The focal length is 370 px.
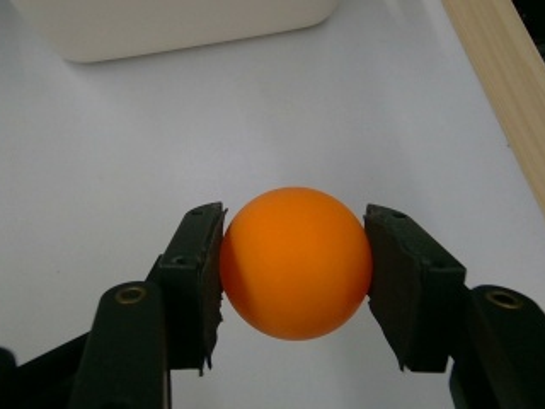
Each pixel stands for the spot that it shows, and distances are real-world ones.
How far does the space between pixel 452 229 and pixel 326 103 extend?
142 mm

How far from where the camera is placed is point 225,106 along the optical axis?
29.6 cm

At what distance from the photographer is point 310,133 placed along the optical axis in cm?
30.0

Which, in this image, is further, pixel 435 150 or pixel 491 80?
pixel 491 80

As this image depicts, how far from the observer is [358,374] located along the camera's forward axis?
25.5 centimetres

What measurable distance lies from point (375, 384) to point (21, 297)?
24.8 centimetres

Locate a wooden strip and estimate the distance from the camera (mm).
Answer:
(544, 128), 366 mm

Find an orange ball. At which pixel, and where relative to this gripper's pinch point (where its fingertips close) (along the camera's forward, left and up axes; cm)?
[297,261], offset (-2.9, -0.2, -0.4)

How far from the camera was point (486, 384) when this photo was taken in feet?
0.207

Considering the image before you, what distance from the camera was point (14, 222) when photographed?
9.92 inches

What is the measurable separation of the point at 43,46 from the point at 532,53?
46.1 centimetres

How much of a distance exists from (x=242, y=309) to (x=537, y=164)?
0.370 meters

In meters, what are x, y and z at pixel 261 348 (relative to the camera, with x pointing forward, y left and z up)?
(0.251, 0.008, -0.098)

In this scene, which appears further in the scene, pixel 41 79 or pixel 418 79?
pixel 418 79

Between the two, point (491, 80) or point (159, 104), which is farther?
point (491, 80)

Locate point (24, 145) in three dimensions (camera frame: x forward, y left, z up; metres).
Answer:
(0.267, 0.185, 0.044)

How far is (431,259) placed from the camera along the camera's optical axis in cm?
7.3

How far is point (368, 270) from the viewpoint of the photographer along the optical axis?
0.301ft

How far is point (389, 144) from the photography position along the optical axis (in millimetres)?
308
